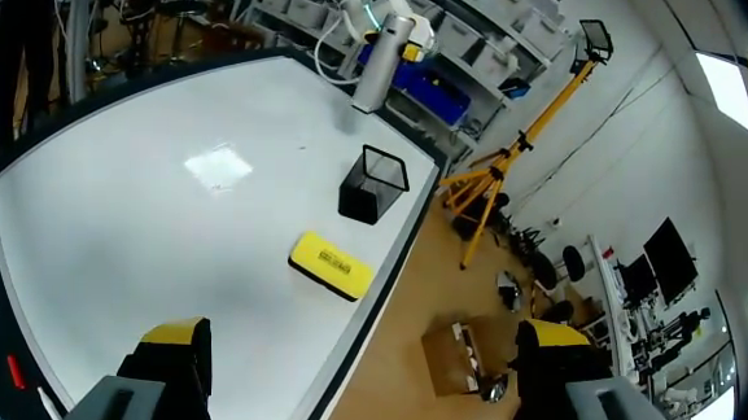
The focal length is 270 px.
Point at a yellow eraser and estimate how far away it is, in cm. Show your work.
Location: (315, 257)
Edge pixels: (296, 245), (367, 289)
Apparent span = √((367 − 296)² + (289 − 245)²) = 84 px
Real span ≈ 11.1 cm
Depth = focal length × real span ÷ apparent span = 270 × 11.1 ÷ 84 = 35.7 cm
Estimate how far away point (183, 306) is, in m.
0.240
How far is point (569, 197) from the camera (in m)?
2.153
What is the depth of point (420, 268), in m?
1.587
